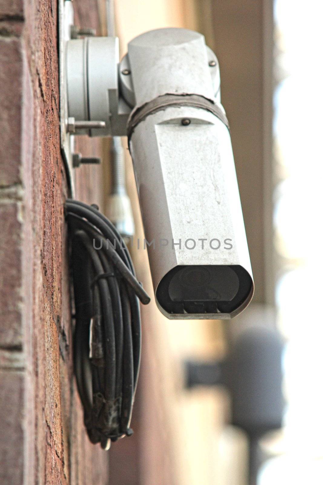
[request] Estimate the distance that separates the rubber gasket band located at column 173, row 103 and the black cable bundle located at column 103, row 323. Report lengths in centimeters. Round it.
[reply] ~26 centimeters
[request] How far away from the viewer does the metal camera housing sit? Report lengths in centimeters. Round it.
[reply] ~131 centimeters
[request] what's the real distance the point at column 71, row 272 to the metal camera housing located at column 173, row 161
Report lengths in centimeters. Round it.
[reply] ~24 centimeters
[request] Let me check the distance from the point at column 157, row 61 to the metal bolt located at column 83, row 125. Report lengths in centimeters. Round it.
[reply] ~11 centimeters
[request] Need depth of the black cable bundle from the camera. Report lengths in centimeters. Round it.
[reply] ~140 centimeters
[request] So how far away from us is the metal bolt located at column 83, row 125 in this picture? Report lengths in centimeters. Round it.
[reply] ~143 centimeters
[request] Please tell me the depth of the rubber gasket band as seen from the camera. Report lengths in centimeters. Round it.
[reply] ~135 centimeters
